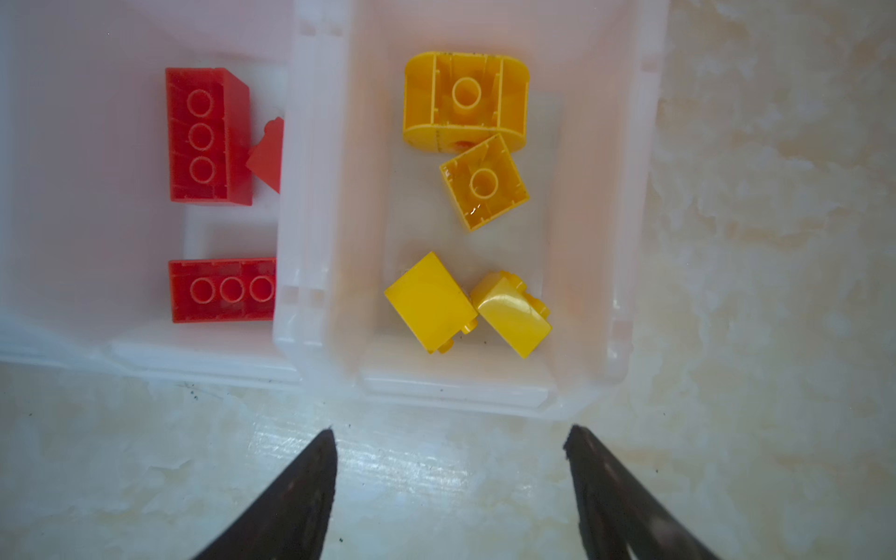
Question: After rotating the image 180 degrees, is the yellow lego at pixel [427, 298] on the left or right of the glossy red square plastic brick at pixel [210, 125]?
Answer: left

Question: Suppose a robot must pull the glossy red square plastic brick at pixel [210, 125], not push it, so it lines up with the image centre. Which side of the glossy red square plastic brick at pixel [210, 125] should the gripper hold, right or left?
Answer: right

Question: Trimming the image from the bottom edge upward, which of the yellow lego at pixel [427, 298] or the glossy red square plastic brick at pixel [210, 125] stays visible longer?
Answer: the glossy red square plastic brick

